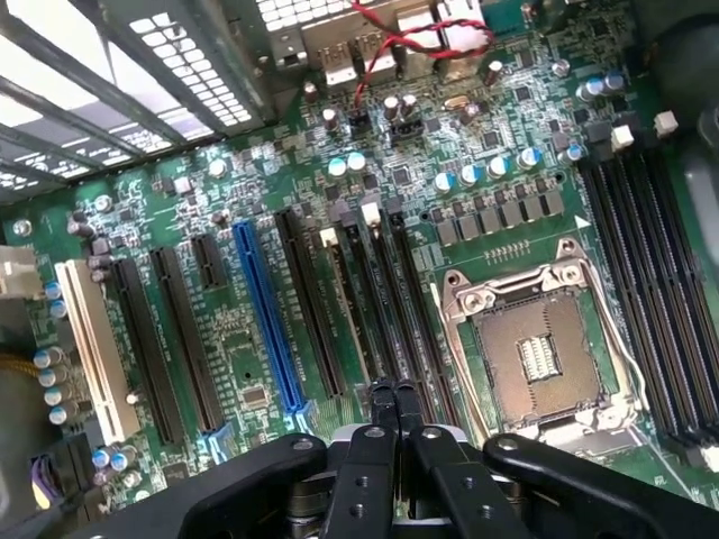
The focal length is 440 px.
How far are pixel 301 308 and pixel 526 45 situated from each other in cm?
16.4

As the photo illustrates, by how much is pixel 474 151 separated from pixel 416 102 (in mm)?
36

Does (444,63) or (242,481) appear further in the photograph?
(444,63)

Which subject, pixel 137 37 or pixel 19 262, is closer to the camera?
pixel 137 37

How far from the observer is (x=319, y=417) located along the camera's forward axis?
0.21 m

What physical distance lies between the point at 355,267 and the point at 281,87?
0.09m

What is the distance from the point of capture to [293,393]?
0.656 ft

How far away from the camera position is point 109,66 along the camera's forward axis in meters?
0.13

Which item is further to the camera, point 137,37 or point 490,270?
point 490,270

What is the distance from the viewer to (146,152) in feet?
0.67

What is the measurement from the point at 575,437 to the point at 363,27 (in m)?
0.21

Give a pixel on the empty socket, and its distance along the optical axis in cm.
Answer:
[539,359], 20.7 cm

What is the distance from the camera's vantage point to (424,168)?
0.21m

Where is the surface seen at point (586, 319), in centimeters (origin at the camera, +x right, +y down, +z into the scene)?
(10.8, 2.1, 20.8)

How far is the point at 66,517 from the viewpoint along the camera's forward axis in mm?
161

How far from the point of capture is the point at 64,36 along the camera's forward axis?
11.7cm

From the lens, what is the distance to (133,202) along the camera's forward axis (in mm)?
213

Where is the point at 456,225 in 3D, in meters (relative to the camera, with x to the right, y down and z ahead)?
(0.046, -0.023, 0.208)
